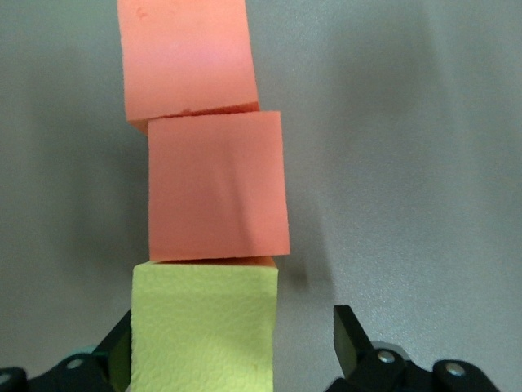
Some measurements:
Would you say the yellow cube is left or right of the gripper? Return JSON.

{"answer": "left"}

